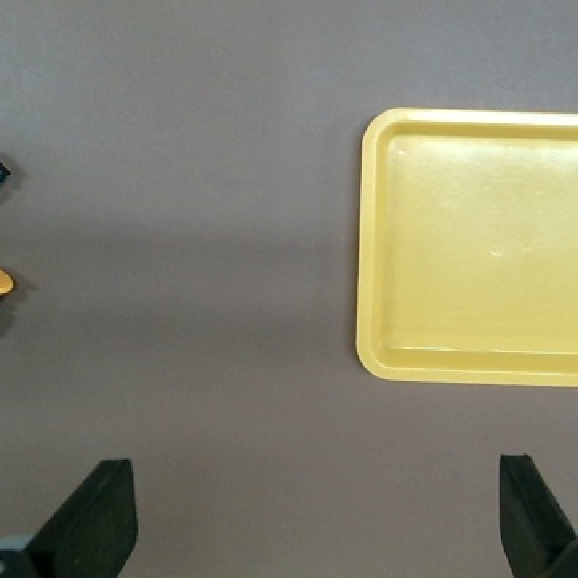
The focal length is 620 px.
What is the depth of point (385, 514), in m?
0.66
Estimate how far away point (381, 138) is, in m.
0.59
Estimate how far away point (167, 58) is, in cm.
60.2
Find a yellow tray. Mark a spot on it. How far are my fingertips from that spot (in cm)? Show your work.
Where the fingertips would meet: pixel (318, 468), depth: about 16.4 cm
Yellow tray: pixel (532, 372), depth: about 61.2 cm
Ahead = object depth - fingertip depth = 61.2 - 16.4 = 44.8 cm
Right of the fingertips: about 18.2 cm
Down from the fingertips: about 6.8 cm
Straight-line distance = sqrt(ahead^2 + right^2 + down^2) = sqrt(44.8^2 + 18.2^2 + 6.8^2) = 48.8 cm
